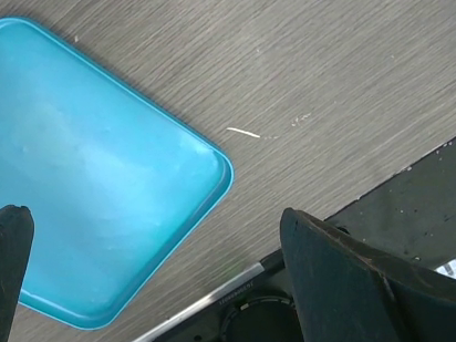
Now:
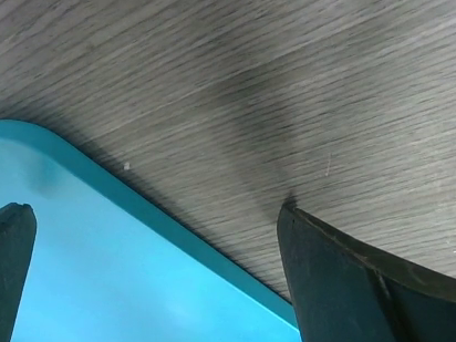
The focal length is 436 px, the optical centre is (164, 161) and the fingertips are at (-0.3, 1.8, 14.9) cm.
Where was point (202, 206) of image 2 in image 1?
[123, 58]
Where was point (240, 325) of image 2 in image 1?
[176, 162]
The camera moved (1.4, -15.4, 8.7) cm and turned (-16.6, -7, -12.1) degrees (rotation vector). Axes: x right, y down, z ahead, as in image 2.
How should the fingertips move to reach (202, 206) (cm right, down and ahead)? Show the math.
In image 1: (123, 58)
Lens distortion: small
Without the rotation = (123, 58) rotated by (16.6, 7, 12.1) degrees = (214, -90)
Disparity in y = -90 - 206 = -296 px
Pixels from centre = -90 - 161 = -251 px
Depth = (focal length · move down - pixels from centre · move ahead) / disparity = (436 · (-15.4) - (-251) · 8.7) / (-296) = (-6714.4 - (-2183.7)) / (-296) = -4530.7 / (-296) = 15.3 cm
Right of the camera = (x - centre x) · depth / focal length = (202 - 164) · 15.3 / 436 = 1.3 cm
Down from the camera = (y - centre y) · depth / focal length = (206 - 161) · 15.3 / 436 = 1.6 cm
Offset = (right, down, depth) - fingertips = (1.3, 1.6, 15.3) - (-0.3, 1.8, 14.9) = (1.6, -0.2, 0.4) cm
Between the fingers? yes
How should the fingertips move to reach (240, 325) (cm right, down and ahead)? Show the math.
In image 1: (176, 162)
Lens distortion: small
Without the rotation = (176, 162) rotated by (16.6, 7, 12.1) degrees = (245, 41)
Disparity in y = 41 - 325 = -284 px
Pixels from centre = 41 - 161 = -120 px
Depth = (focal length · move down - pixels from centre · move ahead) / disparity = (436 · (-15.4) - (-120) · 8.7) / (-284) = (-6714.4 - (-1044)) / (-284) = -5670.4 / (-284) = 20.0 cm
Right of the camera = (x - centre x) · depth / focal length = (240 - 164) · 20.0 / 436 = 3.5 cm
Down from the camera = (y - centre y) · depth / focal length = (325 - 161) · 20.0 / 436 = 7.5 cm
Offset = (right, down, depth) - fingertips = (3.5, 7.5, 20.0) - (-0.3, 1.8, 14.9) = (3.8, 5.7, 5.1) cm
Between the fingers? no
